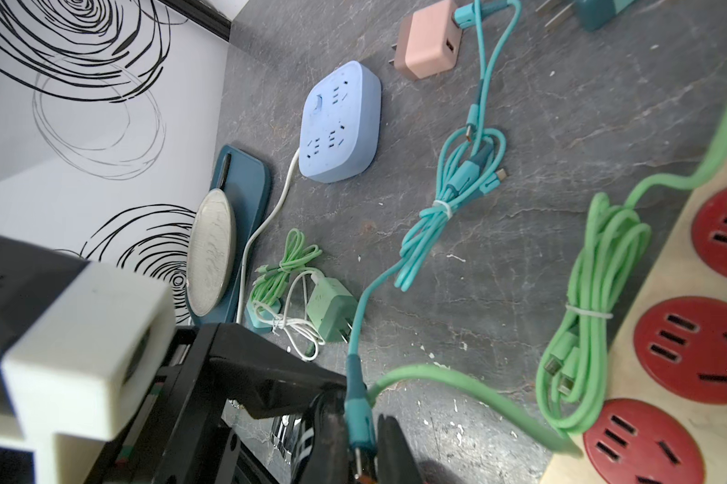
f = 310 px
**Suppose the power strip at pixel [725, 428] gets flicked horizontally so it leaves the picture as soon as possible. Does it go left or right?**
right

**Which side of the power strip, left or right from the camera's view, is farther from the plugged-in green adapter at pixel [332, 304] for a hand to reach in?**
right

**Sorting items by how far they are from the camera, closest first, does the plugged-in green adapter come after the power strip?**
yes

**Switching sharp focus from the power strip to the plugged-in green adapter, should the focus distance move farther or nearer?**
farther

